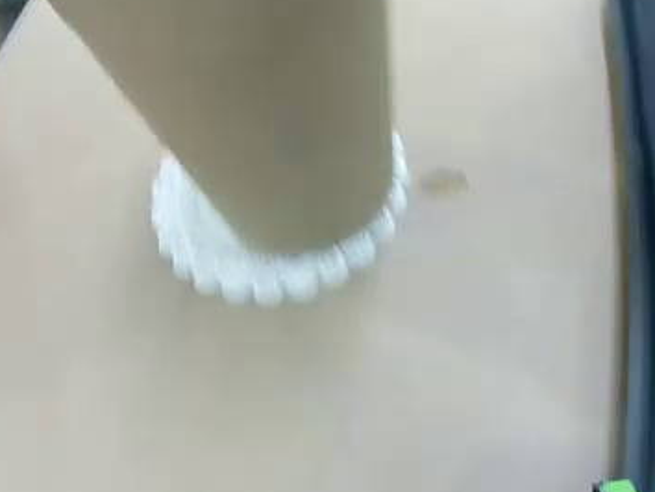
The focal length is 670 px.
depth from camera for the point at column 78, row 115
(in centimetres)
29 centimetres
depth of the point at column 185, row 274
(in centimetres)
24 centimetres
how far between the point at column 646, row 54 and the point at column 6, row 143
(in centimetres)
28 centimetres
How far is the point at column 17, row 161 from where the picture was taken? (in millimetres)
281 millimetres
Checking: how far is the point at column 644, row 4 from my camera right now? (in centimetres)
26 centimetres
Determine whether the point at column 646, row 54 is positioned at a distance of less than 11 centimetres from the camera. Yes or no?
No
